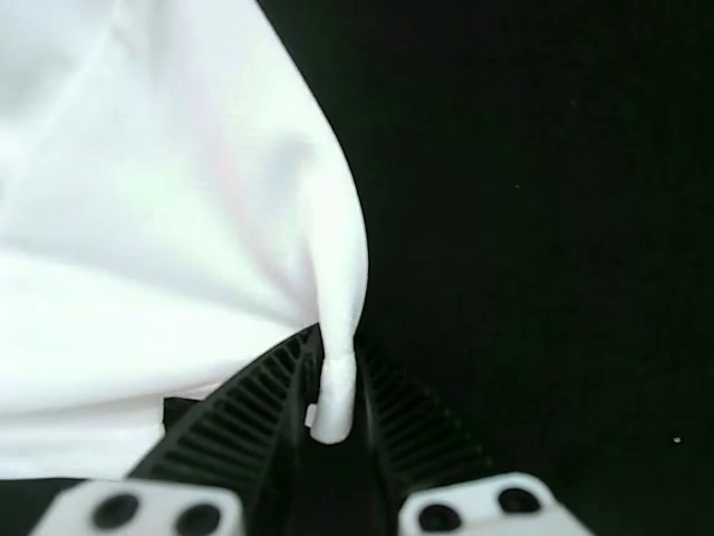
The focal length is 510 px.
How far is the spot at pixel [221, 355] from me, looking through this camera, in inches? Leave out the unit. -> 5.4
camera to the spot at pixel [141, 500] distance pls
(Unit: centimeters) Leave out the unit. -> 7.3
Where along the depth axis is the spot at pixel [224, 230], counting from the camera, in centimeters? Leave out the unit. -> 12.8
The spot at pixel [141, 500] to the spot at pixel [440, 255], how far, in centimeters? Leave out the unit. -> 8.7
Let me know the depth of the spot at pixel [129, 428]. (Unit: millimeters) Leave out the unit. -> 149
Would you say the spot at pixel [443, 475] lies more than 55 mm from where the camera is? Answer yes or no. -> yes
